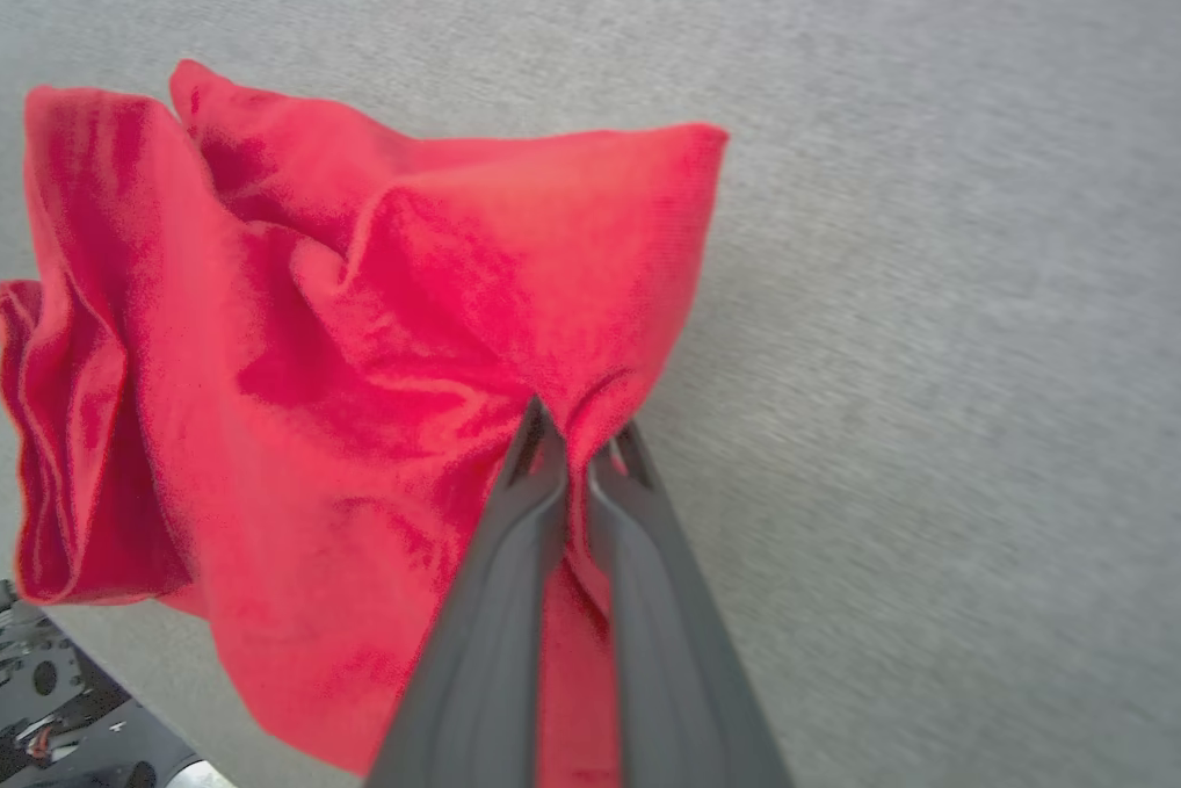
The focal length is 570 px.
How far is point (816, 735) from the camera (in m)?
0.144
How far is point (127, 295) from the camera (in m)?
0.171
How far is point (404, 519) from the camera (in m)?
0.141
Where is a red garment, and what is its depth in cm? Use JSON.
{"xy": [326, 284], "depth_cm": 14.6}
